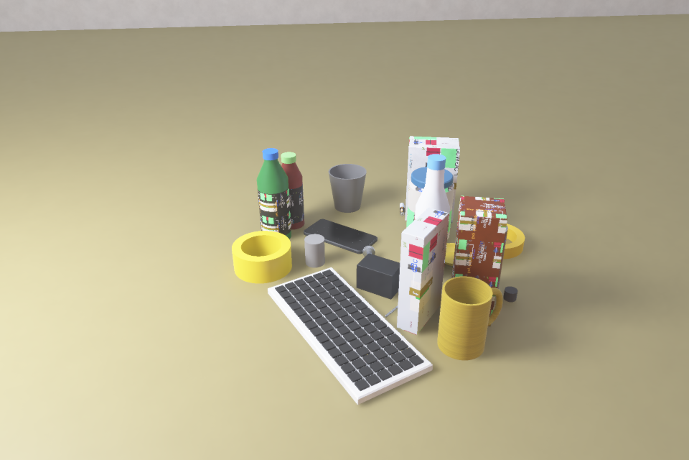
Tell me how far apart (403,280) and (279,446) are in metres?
0.30

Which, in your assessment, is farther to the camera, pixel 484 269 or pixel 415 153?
pixel 415 153

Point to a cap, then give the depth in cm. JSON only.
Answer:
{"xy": [510, 294], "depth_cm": 97.8}

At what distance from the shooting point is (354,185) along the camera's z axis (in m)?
1.23

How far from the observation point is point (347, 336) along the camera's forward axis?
887 millimetres

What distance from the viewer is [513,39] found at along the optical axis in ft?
9.30

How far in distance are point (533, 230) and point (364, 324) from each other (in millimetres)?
491

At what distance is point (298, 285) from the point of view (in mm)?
1004

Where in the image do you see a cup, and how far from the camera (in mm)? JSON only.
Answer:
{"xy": [347, 188], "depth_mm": 1233}

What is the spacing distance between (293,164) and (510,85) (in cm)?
128.8

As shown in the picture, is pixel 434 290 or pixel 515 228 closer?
pixel 434 290

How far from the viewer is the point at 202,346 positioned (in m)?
0.89

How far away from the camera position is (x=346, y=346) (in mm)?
867

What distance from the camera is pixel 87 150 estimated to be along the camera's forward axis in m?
1.60

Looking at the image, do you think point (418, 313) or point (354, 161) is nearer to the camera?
point (418, 313)

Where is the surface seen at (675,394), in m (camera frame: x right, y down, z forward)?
(0.466, 0.231, 0.801)

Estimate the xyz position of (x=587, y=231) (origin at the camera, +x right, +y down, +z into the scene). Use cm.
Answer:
(51.1, 0.2, 119.7)

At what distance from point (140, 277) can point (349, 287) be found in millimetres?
393

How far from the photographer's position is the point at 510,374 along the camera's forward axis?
837 millimetres
